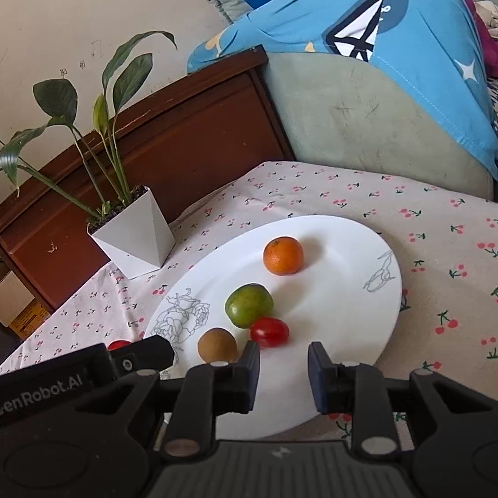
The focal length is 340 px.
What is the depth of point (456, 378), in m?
0.153
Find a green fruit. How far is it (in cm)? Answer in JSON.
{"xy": [249, 306], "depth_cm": 21.9}
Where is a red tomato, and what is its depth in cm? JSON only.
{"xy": [270, 331], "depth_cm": 20.6}
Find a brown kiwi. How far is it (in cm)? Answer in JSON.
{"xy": [217, 345], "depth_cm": 19.9}
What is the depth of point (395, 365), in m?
0.175
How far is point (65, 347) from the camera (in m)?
0.329
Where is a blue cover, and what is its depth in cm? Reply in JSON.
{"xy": [413, 63], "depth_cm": 24.4}
